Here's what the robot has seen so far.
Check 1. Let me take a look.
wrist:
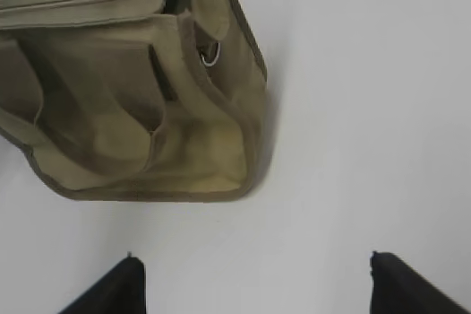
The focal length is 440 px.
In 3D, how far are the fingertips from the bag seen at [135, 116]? 27.5 cm
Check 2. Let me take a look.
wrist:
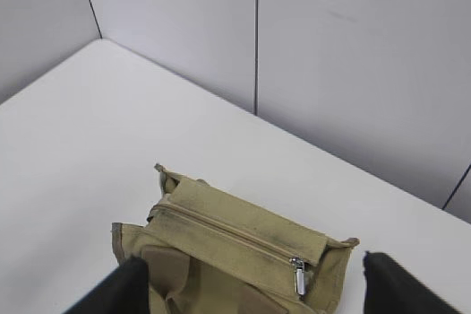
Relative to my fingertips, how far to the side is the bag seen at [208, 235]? 4.6 cm left
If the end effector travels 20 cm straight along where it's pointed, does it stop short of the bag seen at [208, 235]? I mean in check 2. yes
